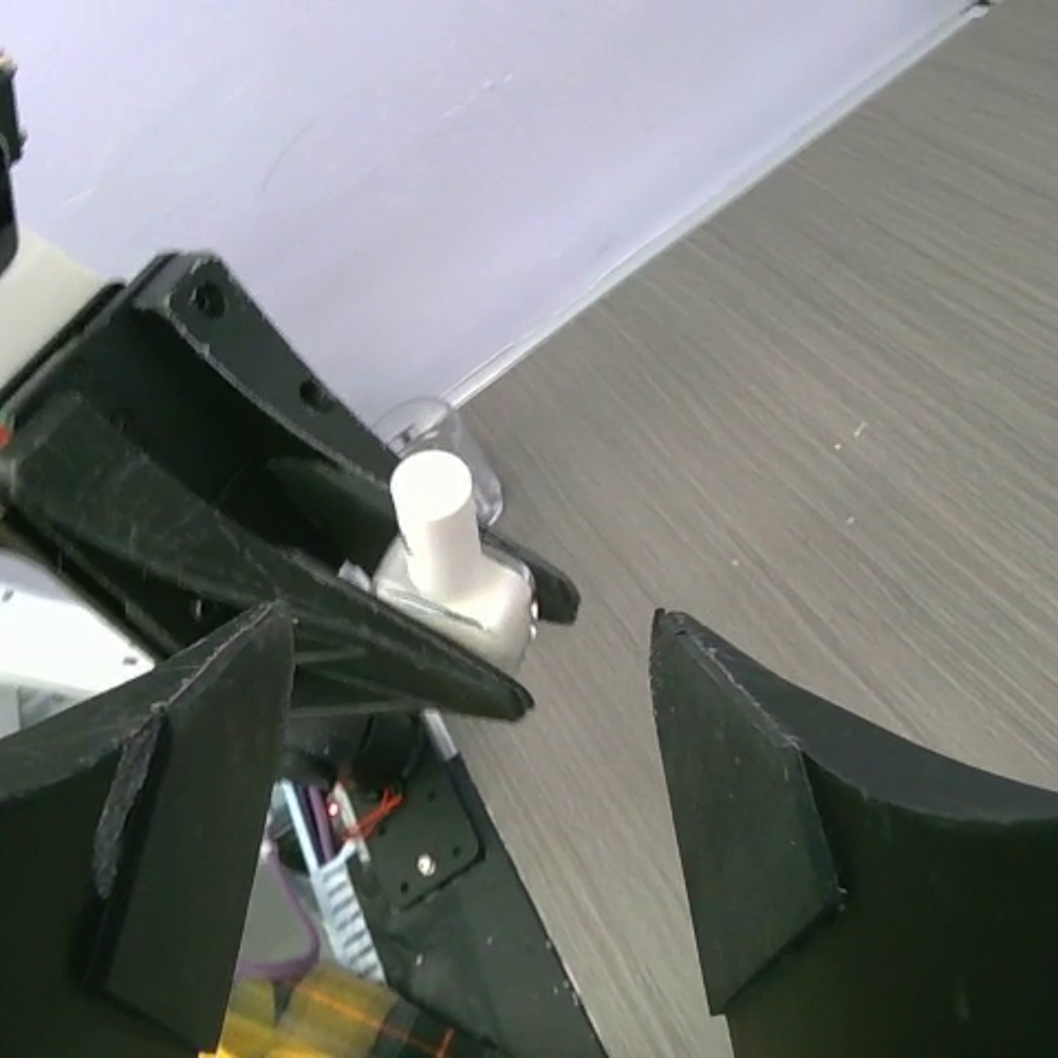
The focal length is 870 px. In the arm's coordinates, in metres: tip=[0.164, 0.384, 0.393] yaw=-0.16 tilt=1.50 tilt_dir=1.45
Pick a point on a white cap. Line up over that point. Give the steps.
White cap: pixel (430, 483)
Going straight down, the gripper lands at: (798, 956)
Offset right in the image ≈ -0.006 m
Offset up in the image ≈ 0.030 m
Image right, in the arm's axes = (cos(yaw), sin(yaw)) = (cos(-0.16), sin(-0.16)) = (0.987, -0.159)
Image up, in the arm's axes = (-sin(yaw), cos(yaw)) = (0.159, 0.987)
Move = offset right · image right + offset up · image up = -0.006 · (0.987, -0.159) + 0.030 · (0.159, 0.987) = (-0.001, 0.031) m
New position = tip + move = (0.164, 0.384) + (-0.001, 0.031) = (0.163, 0.415) m
Distance to move = √((-0.001)² + 0.031²) = 0.031 m
Lined up before moving (within 0.02 m)? 0.031 ≥ 0.02, so no
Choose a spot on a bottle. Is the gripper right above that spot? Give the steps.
Bottle: pixel (437, 574)
Going straight down, the gripper lands at: (798, 956)
Offset right in the image ≈ -0.015 m
Offset up in the image ≈ 0.025 m
Image right, in the arm's axes = (cos(yaw), sin(yaw)) = (cos(-0.16), sin(-0.16)) = (0.987, -0.159)
Image up, in the arm's axes = (-sin(yaw), cos(yaw)) = (0.159, 0.987)
Move = offset right · image right + offset up · image up = -0.015 · (0.987, -0.159) + 0.025 · (0.159, 0.987) = (-0.011, 0.027) m
New position = tip + move = (0.164, 0.384) + (-0.011, 0.027) = (0.153, 0.411) m
Distance to move = √((-0.011)² + 0.027²) = 0.029 m
Lined up (within 0.02 m)? 0.029 ≥ 0.02, so no
